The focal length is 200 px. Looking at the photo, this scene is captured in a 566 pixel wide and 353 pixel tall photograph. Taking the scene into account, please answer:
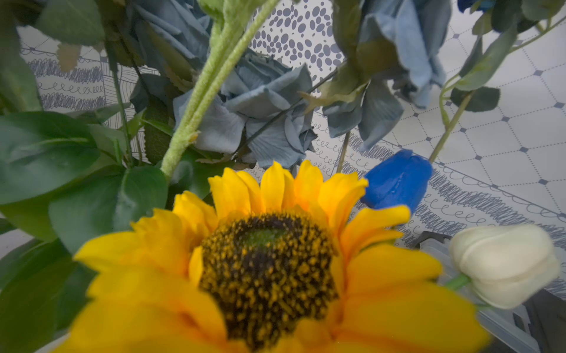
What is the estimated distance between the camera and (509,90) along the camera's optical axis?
0.268 metres

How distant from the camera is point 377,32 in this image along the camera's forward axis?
0.263 feet

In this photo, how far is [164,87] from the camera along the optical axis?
139 mm

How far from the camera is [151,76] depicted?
139 mm

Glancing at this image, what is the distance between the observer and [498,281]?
9.7 cm

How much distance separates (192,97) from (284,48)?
1.614 feet

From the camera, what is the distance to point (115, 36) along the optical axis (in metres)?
0.116

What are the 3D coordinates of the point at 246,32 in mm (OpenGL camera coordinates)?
(-15, 57, -87)

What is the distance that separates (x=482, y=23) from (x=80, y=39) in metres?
0.243

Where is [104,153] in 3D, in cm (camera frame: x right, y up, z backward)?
(-9.3, 0.9, -10.5)

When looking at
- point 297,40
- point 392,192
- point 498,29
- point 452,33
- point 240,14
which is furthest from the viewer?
point 297,40

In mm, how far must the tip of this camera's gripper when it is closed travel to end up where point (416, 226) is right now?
373

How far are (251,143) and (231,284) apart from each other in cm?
9.1

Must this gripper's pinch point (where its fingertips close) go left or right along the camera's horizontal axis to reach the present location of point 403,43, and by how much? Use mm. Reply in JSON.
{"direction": "right", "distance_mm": 41}

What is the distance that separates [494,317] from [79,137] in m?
0.354

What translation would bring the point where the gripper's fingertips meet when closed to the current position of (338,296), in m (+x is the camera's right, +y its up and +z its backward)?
(0.018, 0.014, 0.032)

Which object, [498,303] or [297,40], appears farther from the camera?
[297,40]

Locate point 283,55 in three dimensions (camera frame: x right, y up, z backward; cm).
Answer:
(0.8, 28.4, -51.4)

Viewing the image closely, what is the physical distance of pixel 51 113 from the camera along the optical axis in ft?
0.316

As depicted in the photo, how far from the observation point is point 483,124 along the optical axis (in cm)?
28.9

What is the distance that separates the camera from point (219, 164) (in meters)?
0.130

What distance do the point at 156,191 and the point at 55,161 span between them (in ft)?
0.136

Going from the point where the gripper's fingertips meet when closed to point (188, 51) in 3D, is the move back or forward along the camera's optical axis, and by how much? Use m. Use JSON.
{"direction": "forward", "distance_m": 0.027}

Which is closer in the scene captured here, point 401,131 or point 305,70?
point 305,70

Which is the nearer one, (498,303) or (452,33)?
(498,303)

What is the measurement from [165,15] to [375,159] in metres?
0.390

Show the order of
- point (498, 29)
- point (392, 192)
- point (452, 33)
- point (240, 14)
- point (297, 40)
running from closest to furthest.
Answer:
point (240, 14)
point (392, 192)
point (498, 29)
point (452, 33)
point (297, 40)
